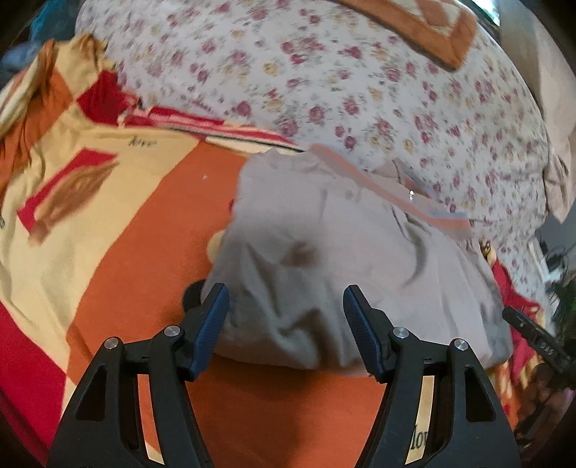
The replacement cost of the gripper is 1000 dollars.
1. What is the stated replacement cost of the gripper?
The stated replacement cost of the gripper is 1000 dollars.
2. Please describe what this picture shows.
A crumpled grey piece of fabric lies on colourful patterned cloths, with dark gripper fingers visible at the lower edge of the view.
3. Which is nearer in depth, the white floral sheet at (324, 79) or the bed cover at (151, 223)?
The bed cover.
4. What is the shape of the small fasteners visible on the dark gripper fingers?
The small fasteners are round.
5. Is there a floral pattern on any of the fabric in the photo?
Yes, some of the fabric has a floral pattern.
